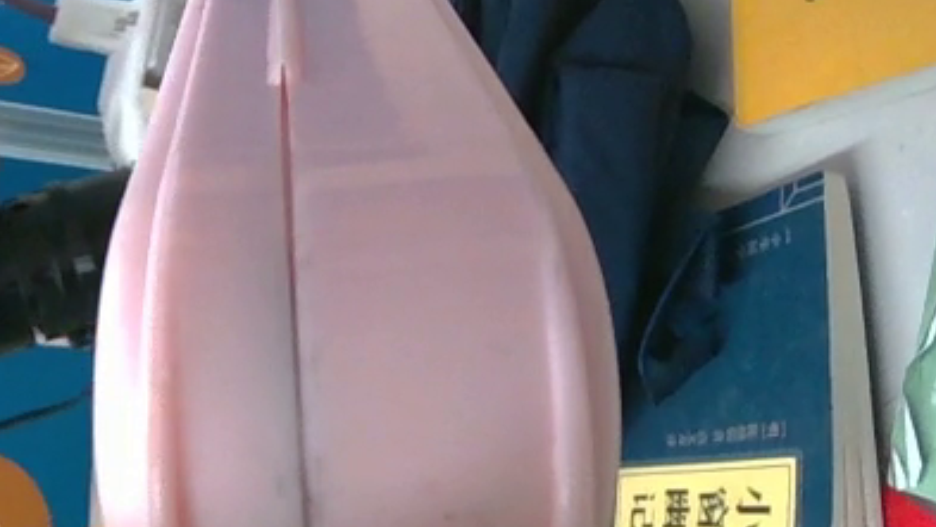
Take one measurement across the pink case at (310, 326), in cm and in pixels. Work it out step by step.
Actual size ≈ 3.3 cm
Edges: (98, 326), (608, 326)
Size in the image = 608 - 98 = 510 px
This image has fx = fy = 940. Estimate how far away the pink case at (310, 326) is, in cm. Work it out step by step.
Depth = focal length × actual size / size in the image = 940 × 3.3 / 510 = 6.1 cm
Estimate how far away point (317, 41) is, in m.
0.071
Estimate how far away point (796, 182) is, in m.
0.293
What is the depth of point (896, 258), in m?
0.271
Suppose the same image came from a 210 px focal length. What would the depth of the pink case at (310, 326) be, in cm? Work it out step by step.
Depth = focal length × actual size / size in the image = 210 × 3.3 / 510 = 1.4 cm
